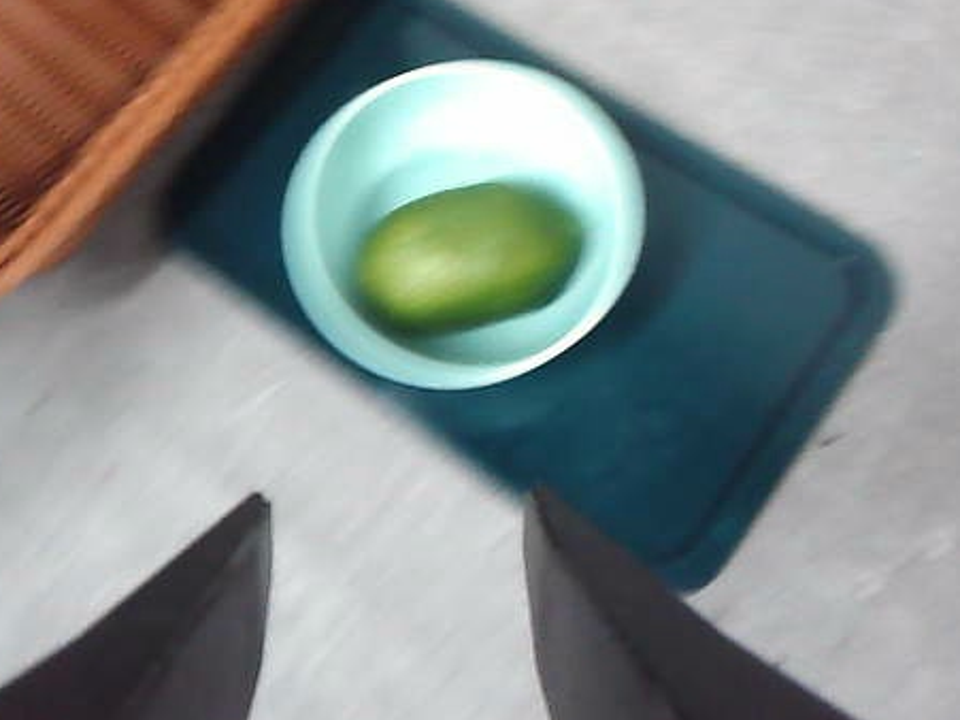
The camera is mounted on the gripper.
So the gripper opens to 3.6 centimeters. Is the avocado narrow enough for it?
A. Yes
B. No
B
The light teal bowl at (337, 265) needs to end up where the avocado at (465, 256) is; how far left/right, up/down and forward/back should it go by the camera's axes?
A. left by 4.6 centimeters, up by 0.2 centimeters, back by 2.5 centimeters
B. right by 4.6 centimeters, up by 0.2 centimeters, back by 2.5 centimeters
B
